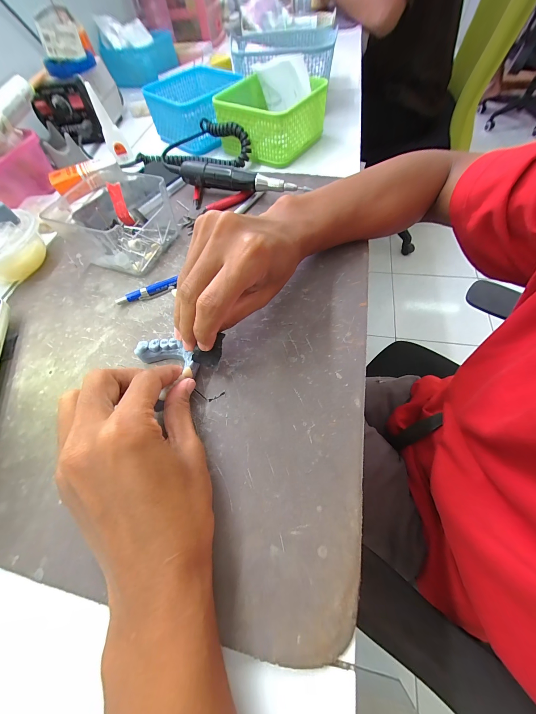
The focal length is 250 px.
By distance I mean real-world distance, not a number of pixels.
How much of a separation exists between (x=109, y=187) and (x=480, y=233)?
0.406 meters

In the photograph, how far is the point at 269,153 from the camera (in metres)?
0.370

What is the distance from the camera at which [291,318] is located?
0.801ft

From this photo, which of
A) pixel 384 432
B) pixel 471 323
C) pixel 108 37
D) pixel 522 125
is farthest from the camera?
pixel 522 125

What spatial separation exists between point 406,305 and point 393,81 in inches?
30.92

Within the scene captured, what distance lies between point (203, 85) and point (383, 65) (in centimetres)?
64.4

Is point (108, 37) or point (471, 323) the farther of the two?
point (471, 323)

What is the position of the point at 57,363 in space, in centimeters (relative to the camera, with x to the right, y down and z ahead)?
(-19.9, 0.6, 23.8)

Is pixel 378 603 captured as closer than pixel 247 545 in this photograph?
No

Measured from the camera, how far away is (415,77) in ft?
2.710

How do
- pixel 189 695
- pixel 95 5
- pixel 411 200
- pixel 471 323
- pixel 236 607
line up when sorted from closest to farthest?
pixel 189 695, pixel 236 607, pixel 411 200, pixel 95 5, pixel 471 323

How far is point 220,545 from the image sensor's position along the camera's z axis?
162 mm

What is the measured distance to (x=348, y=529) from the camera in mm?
161

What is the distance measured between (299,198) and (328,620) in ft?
1.008

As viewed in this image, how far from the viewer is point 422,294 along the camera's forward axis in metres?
1.202

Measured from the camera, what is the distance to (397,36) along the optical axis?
27.16 inches

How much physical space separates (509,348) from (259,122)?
1.355 ft

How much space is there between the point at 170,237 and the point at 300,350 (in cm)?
21.7

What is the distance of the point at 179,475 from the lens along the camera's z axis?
13.8 centimetres

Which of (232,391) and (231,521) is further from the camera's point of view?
(232,391)

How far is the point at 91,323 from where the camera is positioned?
258mm

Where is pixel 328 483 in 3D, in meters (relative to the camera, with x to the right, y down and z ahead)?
(0.042, 0.088, 0.175)

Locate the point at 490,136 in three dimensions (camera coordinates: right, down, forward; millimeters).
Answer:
(1513, -1503, 1710)
